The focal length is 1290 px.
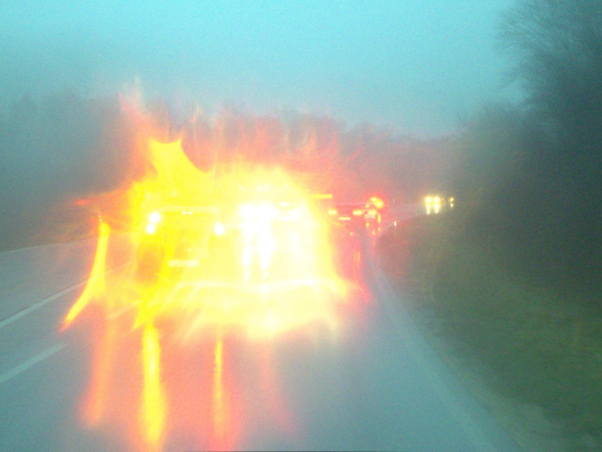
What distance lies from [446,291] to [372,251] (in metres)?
34.8

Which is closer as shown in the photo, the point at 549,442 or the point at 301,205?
the point at 549,442

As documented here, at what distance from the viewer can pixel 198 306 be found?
20983 mm

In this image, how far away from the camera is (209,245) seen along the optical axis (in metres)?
21.0

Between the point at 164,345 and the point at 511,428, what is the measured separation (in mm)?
12139

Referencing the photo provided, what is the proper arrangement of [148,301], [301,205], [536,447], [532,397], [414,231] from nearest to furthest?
[536,447]
[532,397]
[148,301]
[414,231]
[301,205]

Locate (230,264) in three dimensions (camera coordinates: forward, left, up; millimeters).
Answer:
(21034, 1146, -634)

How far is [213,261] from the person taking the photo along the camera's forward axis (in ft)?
68.9

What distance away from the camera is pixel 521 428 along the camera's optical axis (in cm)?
950

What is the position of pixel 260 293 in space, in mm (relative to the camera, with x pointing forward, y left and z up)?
(20988, 661, -1089)

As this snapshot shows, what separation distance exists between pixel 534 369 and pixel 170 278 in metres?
9.77

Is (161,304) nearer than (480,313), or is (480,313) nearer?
(480,313)

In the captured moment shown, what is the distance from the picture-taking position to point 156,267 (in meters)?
20.9

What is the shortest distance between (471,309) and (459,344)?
316 cm

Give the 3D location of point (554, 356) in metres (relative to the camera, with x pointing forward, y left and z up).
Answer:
(13.05, -2.56, -1.31)

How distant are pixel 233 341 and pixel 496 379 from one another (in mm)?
9726

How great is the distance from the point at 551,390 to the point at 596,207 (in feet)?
64.8

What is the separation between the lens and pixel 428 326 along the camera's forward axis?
17.1m

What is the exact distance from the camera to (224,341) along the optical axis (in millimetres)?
20964

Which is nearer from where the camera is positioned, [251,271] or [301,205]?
[251,271]

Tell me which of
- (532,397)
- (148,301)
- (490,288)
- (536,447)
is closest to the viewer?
(536,447)

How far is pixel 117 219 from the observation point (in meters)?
57.3

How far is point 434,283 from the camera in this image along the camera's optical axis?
25.0 m
